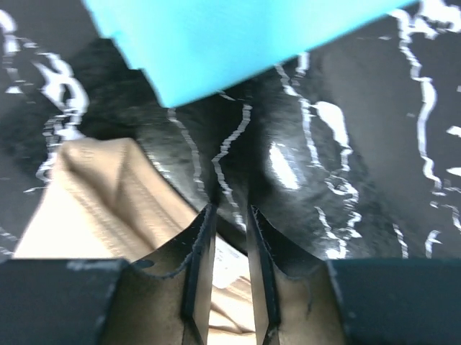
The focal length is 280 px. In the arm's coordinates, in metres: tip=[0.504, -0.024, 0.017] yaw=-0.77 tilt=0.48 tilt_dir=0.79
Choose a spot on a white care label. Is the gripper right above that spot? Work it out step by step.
White care label: pixel (231, 262)
Going straight down, the gripper lands at: (230, 206)
Error right in the picture ≈ 0.000 m
Error up in the picture ≈ -0.037 m
Picture right, in the arm's axes = (cos(yaw), sin(yaw)) = (cos(-0.77), sin(-0.77)) = (0.718, -0.696)
Picture up, in the arm's axes = (-sin(yaw), cos(yaw)) = (0.696, 0.718)
Move = error right * picture right + error up * picture up = 0.000 * (0.718, -0.696) + (-0.037) * (0.696, 0.718) = (-0.026, -0.027) m
Target = tip + move = (0.504, -0.024) + (-0.026, -0.027) = (0.478, -0.051) m
Length of the move = sqrt((-0.026)^2 + (-0.027)^2) = 0.037 m
Lined up (within 0.02 m)? 0.037 >= 0.02, so no
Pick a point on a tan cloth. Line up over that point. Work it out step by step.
Tan cloth: pixel (108, 206)
Going straight down, the gripper lands at: (230, 206)
Error right in the picture ≈ -0.064 m
Error up in the picture ≈ 0.005 m
Picture right, in the arm's axes = (cos(yaw), sin(yaw)) = (cos(-0.77), sin(-0.77)) = (0.718, -0.696)
Picture up, in the arm's axes = (-sin(yaw), cos(yaw)) = (0.696, 0.718)
Move = error right * picture right + error up * picture up = -0.064 * (0.718, -0.696) + 0.005 * (0.696, 0.718) = (-0.042, 0.048) m
Target = tip + move = (0.504, -0.024) + (-0.042, 0.048) = (0.462, 0.024) m
Length of the move = sqrt((-0.042)^2 + 0.048^2) = 0.064 m
Lined up to begin with (within 0.02 m)? 0.064 >= 0.02, so no
